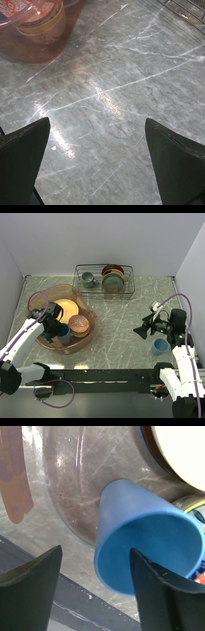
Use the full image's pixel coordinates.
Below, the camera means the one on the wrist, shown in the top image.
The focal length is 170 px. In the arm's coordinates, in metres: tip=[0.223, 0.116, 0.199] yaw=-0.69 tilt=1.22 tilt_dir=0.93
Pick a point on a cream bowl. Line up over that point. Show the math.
Cream bowl: at (45, 31)
Going straight down, the gripper lands at: (114, 144)
Offset right in the picture ≈ -0.137 m
Offset up in the picture ≈ 0.227 m
Picture right, in the arm's axes = (cos(yaw), sin(yaw)) = (cos(-0.69), sin(-0.69)) = (0.771, -0.637)
Picture up, in the arm's axes = (-sin(yaw), cos(yaw)) = (0.637, 0.771)
Move = offset right × picture right + offset up × picture up = -0.137 × (0.771, -0.637) + 0.227 × (0.637, 0.771) = (0.039, 0.262) m
Goal = tip + move = (0.223, 0.116) + (0.039, 0.262) = (0.262, 0.378) m
Distance to move = √(0.039² + 0.262²) = 0.265 m
Lined up to begin with (within 0.02 m)? 0.265 ≥ 0.02, so no
